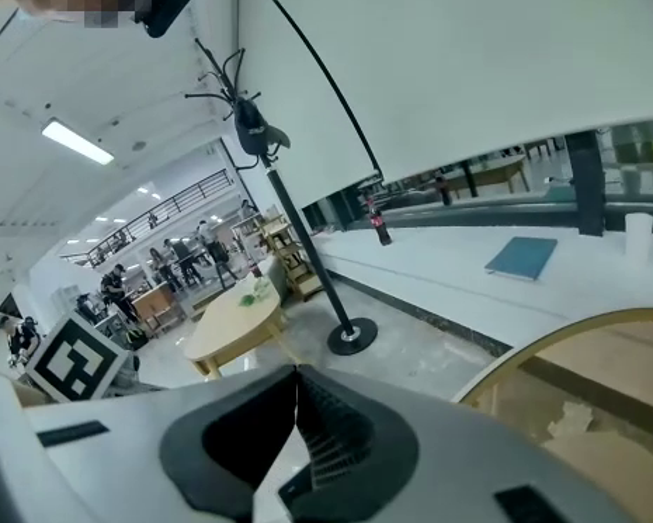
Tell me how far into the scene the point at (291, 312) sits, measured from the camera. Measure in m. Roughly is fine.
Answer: 1.9 m
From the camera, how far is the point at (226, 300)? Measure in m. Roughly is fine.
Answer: 1.3 m
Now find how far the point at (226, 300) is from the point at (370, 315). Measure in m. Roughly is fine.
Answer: 0.9 m
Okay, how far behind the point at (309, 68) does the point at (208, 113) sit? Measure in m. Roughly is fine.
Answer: 1.8 m
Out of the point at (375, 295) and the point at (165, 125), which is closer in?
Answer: the point at (375, 295)
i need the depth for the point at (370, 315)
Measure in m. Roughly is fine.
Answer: 1.3 m
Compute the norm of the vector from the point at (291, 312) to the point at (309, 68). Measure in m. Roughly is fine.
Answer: 1.8 m
